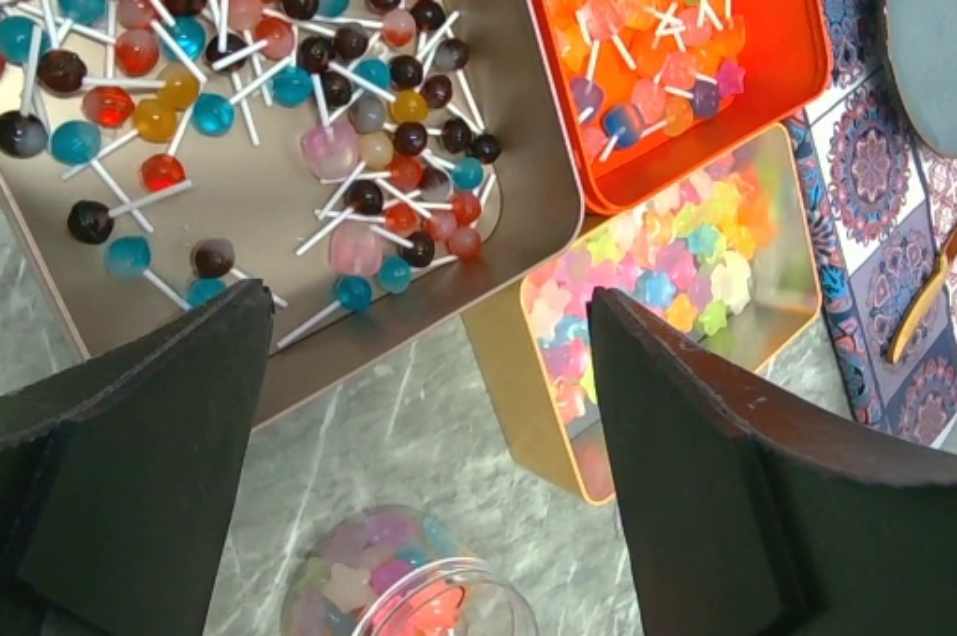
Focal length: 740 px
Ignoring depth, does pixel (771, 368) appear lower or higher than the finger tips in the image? lower
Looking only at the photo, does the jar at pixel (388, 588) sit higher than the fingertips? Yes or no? no
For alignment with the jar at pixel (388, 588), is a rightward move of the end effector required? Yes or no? no
